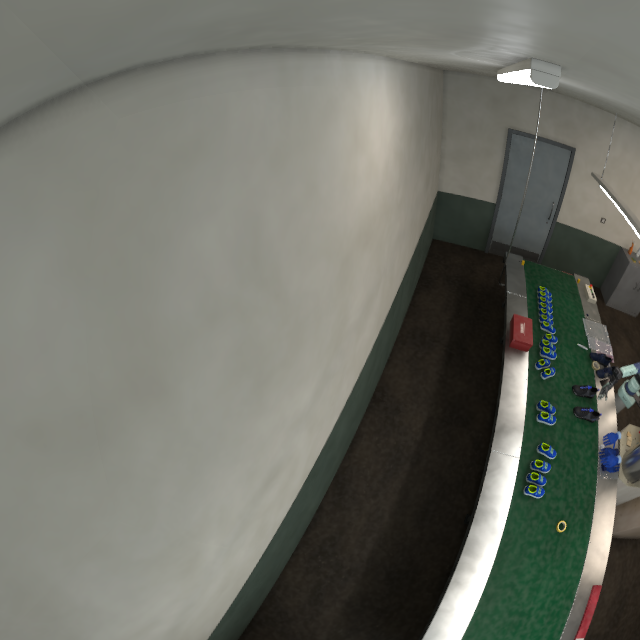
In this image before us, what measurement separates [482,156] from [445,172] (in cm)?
64.2

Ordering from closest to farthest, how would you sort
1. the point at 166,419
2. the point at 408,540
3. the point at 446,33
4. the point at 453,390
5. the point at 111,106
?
the point at 111,106 → the point at 446,33 → the point at 166,419 → the point at 408,540 → the point at 453,390

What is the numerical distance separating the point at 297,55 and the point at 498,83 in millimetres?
3868

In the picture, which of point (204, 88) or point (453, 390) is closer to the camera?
point (204, 88)

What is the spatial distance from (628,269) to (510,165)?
2441 mm

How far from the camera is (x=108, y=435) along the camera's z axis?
407mm

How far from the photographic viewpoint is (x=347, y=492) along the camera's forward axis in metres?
2.293

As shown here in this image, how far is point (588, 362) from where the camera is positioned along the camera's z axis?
194.9 centimetres

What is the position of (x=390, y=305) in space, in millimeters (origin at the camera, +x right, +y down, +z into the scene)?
(600, -123, 2484)

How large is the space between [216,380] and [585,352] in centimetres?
308.5

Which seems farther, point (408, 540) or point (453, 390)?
point (453, 390)

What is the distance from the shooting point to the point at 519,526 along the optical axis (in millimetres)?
1271

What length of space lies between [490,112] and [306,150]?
3.882 m

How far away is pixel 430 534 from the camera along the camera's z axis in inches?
75.61

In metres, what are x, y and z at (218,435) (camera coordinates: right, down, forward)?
(-0.271, 0.308, 0.723)

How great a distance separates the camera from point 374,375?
2.683 metres

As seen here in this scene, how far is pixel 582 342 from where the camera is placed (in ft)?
6.895

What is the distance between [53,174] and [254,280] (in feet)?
1.680

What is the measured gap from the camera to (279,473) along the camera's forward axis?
119.7cm

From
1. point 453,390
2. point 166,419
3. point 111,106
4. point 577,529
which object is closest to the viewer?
point 111,106

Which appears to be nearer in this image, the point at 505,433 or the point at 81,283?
the point at 81,283

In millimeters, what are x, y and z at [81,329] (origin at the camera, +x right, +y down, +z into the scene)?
(-348, 14, 337)

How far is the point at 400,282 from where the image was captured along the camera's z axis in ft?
8.761
